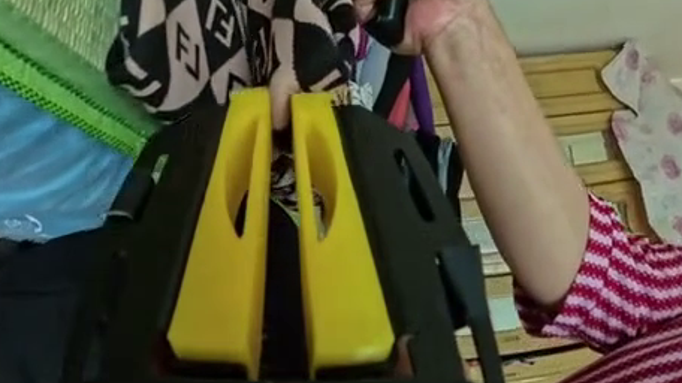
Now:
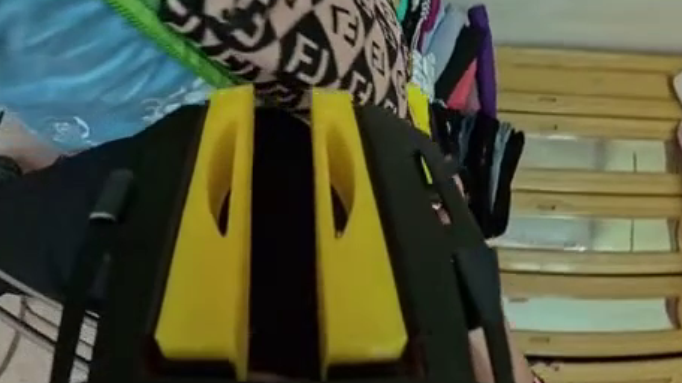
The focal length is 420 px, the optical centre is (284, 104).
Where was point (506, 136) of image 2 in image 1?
[448, 150]
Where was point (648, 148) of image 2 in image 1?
[584, 141]
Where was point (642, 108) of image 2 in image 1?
[573, 104]
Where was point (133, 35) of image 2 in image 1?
[91, 144]
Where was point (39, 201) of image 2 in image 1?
[0, 305]
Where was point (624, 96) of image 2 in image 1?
[554, 96]
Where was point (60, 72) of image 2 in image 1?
[13, 188]
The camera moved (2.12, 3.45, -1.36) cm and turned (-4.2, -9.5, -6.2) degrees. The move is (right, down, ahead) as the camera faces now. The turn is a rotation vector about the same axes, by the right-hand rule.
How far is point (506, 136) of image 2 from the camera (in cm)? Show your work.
Match in image 1: (448, 150)
Lens distortion: too large to triangulate
Depth by eye ≈ 132.2 cm
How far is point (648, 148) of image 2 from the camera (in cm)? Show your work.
Match in image 1: (584, 141)
Lens distortion: too large to triangulate
Depth by eye ≈ 155.1 cm
